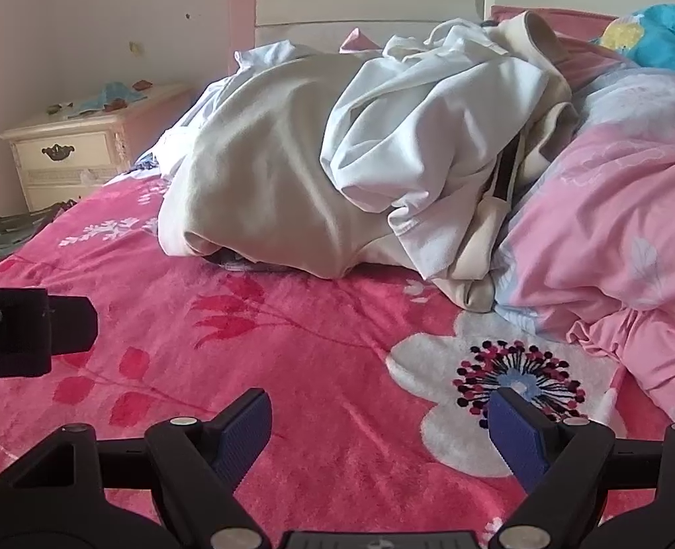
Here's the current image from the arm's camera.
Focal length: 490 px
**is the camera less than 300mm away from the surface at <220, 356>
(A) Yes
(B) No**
B

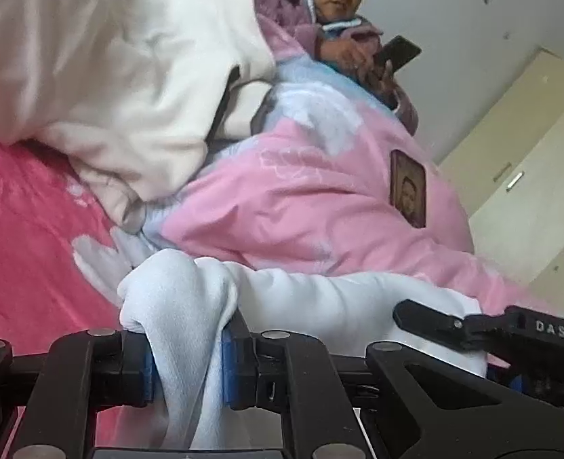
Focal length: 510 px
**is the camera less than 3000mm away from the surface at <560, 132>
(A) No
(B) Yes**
B

